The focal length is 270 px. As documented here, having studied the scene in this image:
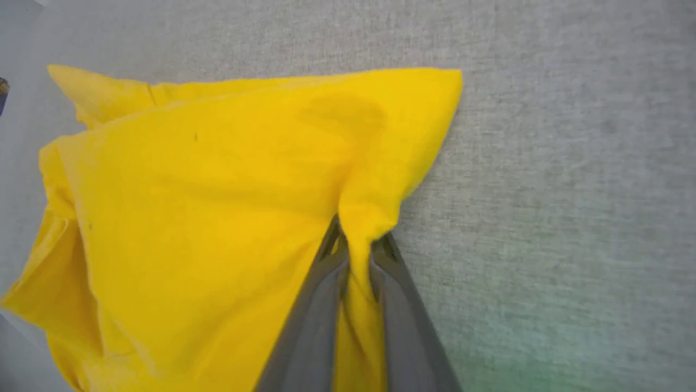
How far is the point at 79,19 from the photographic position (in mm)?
208

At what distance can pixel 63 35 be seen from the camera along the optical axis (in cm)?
21.5
